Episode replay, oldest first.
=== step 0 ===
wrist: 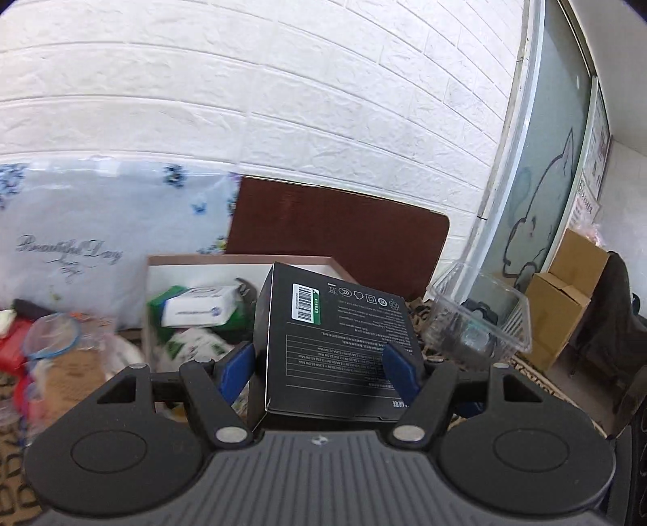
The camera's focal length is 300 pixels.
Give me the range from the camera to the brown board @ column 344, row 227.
51.5 cm
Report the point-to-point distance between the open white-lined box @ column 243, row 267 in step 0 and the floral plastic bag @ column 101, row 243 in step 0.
21.8 cm
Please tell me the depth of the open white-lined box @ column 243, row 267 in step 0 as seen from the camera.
44.9 cm
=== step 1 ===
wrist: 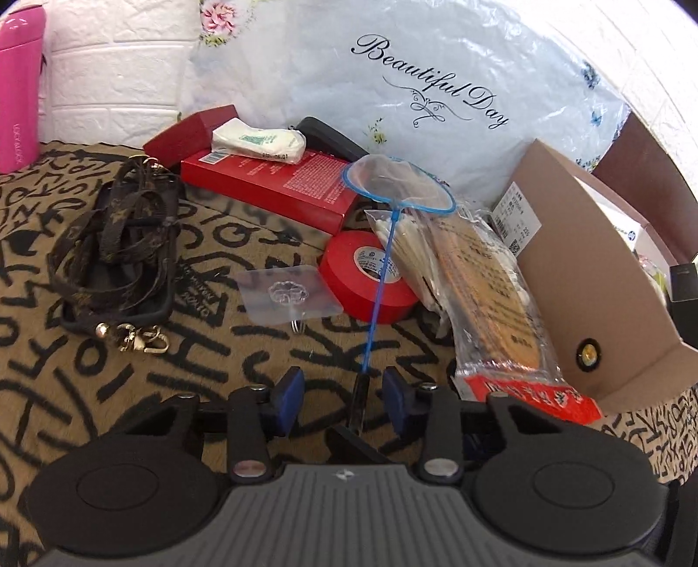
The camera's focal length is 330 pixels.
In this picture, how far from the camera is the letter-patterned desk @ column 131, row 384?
13.5 cm
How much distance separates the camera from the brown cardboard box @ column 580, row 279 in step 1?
21.3 cm
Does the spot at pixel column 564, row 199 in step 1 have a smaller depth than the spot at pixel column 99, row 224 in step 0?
yes
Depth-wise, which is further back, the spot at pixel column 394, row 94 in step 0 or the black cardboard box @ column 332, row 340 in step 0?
the spot at pixel column 394, row 94 in step 0
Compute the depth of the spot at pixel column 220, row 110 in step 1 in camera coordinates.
24.9 cm
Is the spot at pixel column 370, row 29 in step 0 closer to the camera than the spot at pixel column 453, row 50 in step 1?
no
